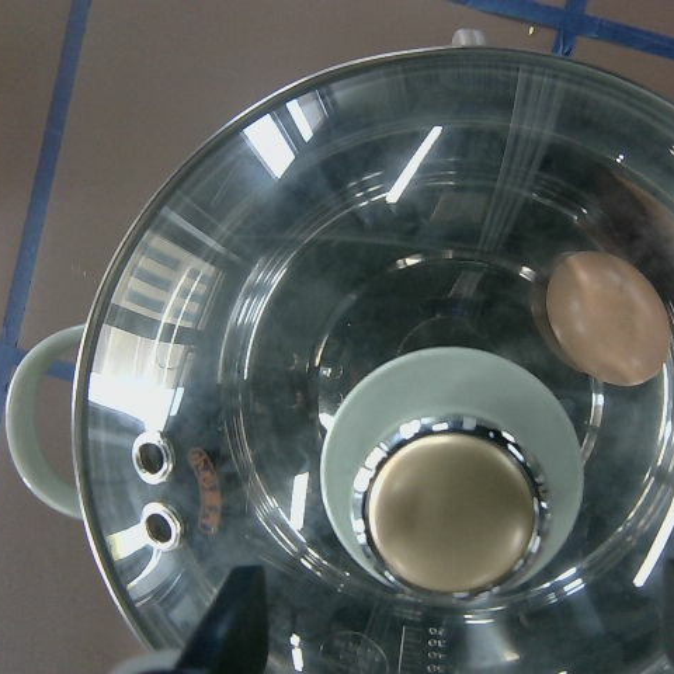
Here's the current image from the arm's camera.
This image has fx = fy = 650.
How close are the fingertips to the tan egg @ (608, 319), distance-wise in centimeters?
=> 12.2 cm
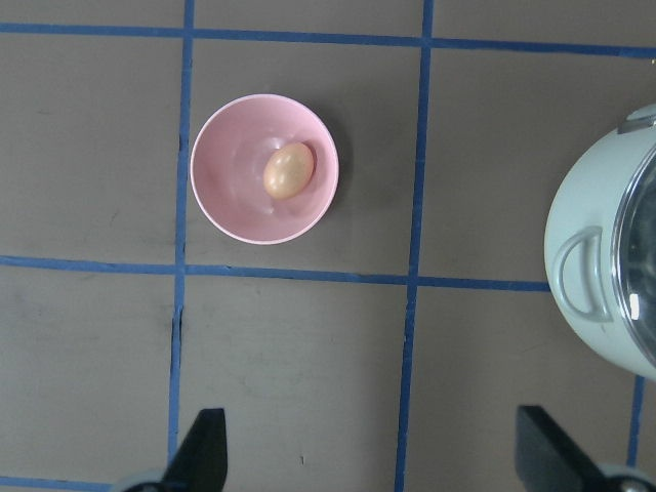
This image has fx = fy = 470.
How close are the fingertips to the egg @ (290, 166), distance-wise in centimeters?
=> 33.4 cm
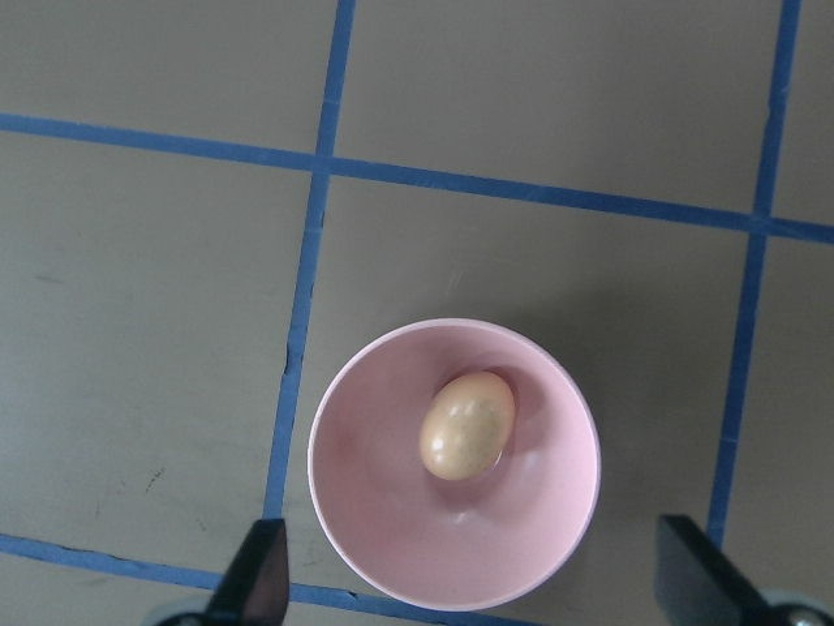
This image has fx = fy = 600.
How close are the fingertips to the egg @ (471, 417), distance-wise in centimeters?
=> 13.7 cm
